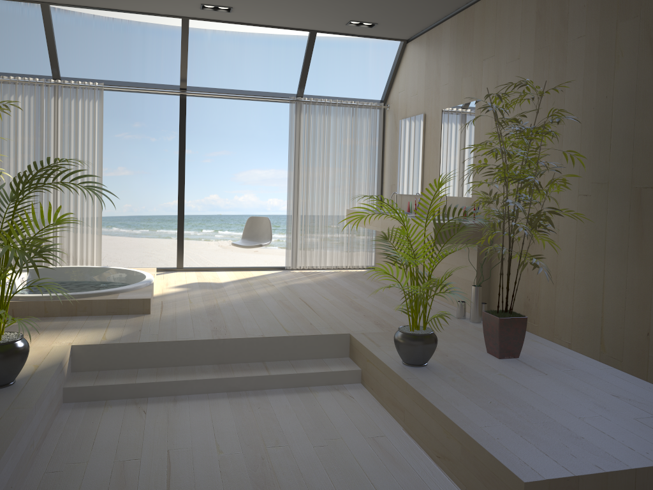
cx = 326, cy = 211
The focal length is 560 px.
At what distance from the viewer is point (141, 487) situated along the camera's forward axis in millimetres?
2413

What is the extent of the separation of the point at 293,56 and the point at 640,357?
49.1 feet

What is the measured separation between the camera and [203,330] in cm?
398

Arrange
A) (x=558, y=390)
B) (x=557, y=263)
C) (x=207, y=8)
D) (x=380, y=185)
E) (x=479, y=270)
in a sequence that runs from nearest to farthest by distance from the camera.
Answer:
(x=558, y=390), (x=557, y=263), (x=479, y=270), (x=207, y=8), (x=380, y=185)

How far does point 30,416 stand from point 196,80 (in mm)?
14927

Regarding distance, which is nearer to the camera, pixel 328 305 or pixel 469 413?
pixel 469 413

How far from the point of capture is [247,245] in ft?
20.2

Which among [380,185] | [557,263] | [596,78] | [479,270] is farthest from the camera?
[380,185]

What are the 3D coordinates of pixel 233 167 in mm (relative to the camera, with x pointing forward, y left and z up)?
(16831, 2785, 1300)

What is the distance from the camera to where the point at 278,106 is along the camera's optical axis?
16916 millimetres

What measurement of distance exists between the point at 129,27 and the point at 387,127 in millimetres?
11505

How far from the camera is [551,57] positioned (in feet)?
13.2

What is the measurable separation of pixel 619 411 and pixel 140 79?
51.1ft

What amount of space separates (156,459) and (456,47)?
4.36m

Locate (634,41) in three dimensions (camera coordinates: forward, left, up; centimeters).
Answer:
(330, -180, 99)

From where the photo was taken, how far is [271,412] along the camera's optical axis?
3245 millimetres

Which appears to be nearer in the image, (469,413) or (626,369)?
(469,413)

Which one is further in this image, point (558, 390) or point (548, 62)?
point (548, 62)

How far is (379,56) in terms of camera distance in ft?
55.5

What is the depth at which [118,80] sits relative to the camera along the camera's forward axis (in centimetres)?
1575

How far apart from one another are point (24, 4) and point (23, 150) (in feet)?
34.6

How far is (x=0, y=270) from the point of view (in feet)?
8.91

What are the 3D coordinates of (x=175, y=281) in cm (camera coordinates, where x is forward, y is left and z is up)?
(596, 160, -74)
